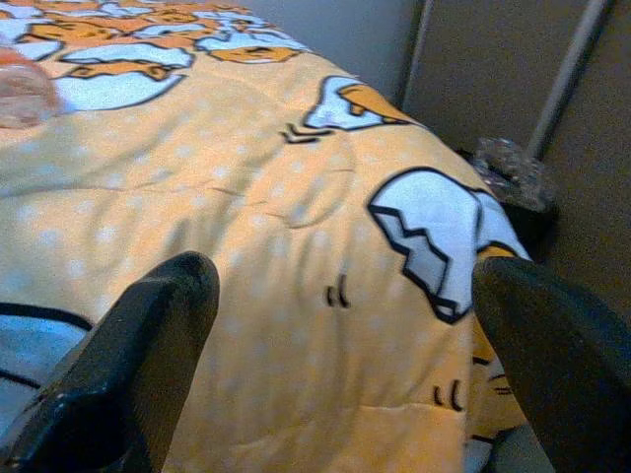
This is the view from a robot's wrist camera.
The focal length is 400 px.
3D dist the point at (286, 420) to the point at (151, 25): 704 millimeters
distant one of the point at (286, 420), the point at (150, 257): The point at (286, 420)
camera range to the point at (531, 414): 81 millimeters
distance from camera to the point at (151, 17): 794 millimeters
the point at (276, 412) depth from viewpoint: 289 millimeters
